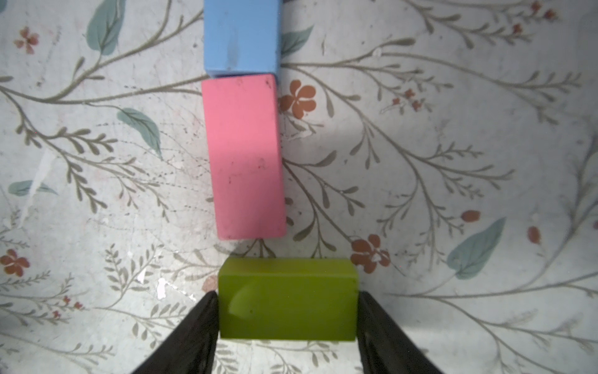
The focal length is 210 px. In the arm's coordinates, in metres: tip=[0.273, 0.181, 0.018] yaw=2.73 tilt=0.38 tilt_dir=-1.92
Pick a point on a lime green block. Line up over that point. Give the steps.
Lime green block: at (288, 298)
Where the gripper would land: (291, 302)
Offset right in the picture: about -0.001 m
Offset up in the picture: about 0.006 m
Picture right, in the arm's axes = (cos(yaw), sin(yaw)) = (cos(2.73), sin(2.73)) = (-0.916, 0.400)
Picture up, in the arm's axes = (-sin(yaw), cos(yaw)) = (-0.400, -0.916)
Move = offset right * picture right + offset up * picture up = -0.001 * (-0.916, 0.400) + 0.006 * (-0.400, -0.916) = (-0.001, -0.006) m
Target = tip + move = (0.273, 0.181) + (-0.001, -0.006) = (0.272, 0.175) m
Distance to move = sqrt((-0.001)^2 + (-0.006)^2) = 0.006 m
Lined up before moving (within 0.02 m)? 0.006 < 0.02, so yes
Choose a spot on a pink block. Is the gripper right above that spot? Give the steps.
Pink block: at (246, 155)
Where the gripper would land: (291, 302)
Offset right in the picture: about -0.018 m
Offset up in the picture: about 0.062 m
Picture right, in the arm's axes = (cos(yaw), sin(yaw)) = (cos(2.73), sin(2.73)) = (-0.916, 0.400)
Picture up, in the arm's axes = (-sin(yaw), cos(yaw)) = (-0.400, -0.916)
Move = offset right * picture right + offset up * picture up = -0.018 * (-0.916, 0.400) + 0.062 * (-0.400, -0.916) = (-0.008, -0.064) m
Target = tip + move = (0.273, 0.181) + (-0.008, -0.064) = (0.265, 0.117) m
Distance to move = sqrt((-0.008)^2 + (-0.064)^2) = 0.064 m
Lined up (within 0.02 m)? 0.064 >= 0.02, so no
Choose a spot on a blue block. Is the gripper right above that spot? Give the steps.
Blue block: at (240, 35)
Where the gripper would land: (291, 302)
Offset right in the picture: about -0.020 m
Offset up in the picture: about 0.103 m
Picture right, in the arm's axes = (cos(yaw), sin(yaw)) = (cos(2.73), sin(2.73)) = (-0.916, 0.400)
Picture up, in the arm's axes = (-sin(yaw), cos(yaw)) = (-0.400, -0.916)
Move = offset right * picture right + offset up * picture up = -0.020 * (-0.916, 0.400) + 0.103 * (-0.400, -0.916) = (-0.023, -0.102) m
Target = tip + move = (0.273, 0.181) + (-0.023, -0.102) = (0.250, 0.079) m
Distance to move = sqrt((-0.023)^2 + (-0.102)^2) = 0.105 m
Lined up (within 0.02 m)? 0.105 >= 0.02, so no
